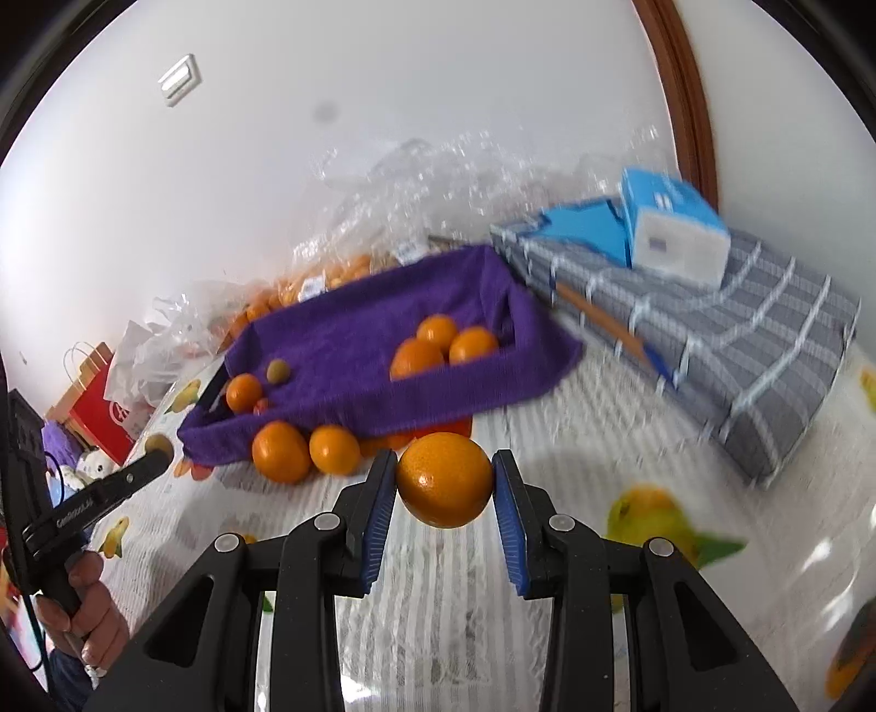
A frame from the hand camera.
To reach the orange @ <442, 475>, the grey checked cushion @ <731, 332> would have to move horizontally in the image, toward the left.
toward the grey checked cushion @ <731, 332>, the camera-relative depth direction for the orange @ <442, 475>: farther
The answer for where the grey checked cushion @ <731, 332> is vertically in the image relative to the orange @ <442, 475> is up.
